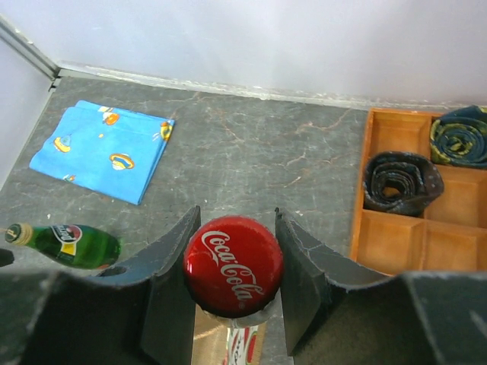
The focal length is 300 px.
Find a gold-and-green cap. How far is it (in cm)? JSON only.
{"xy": [19, 232], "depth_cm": 36.5}
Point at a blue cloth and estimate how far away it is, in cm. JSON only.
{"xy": [102, 148], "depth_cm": 60.7}
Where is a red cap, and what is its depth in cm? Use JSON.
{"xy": [233, 266], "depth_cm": 9.3}
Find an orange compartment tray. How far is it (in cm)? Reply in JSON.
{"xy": [447, 239], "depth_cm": 42.6}
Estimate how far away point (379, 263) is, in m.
0.435
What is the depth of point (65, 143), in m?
0.639
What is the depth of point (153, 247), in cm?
9.5
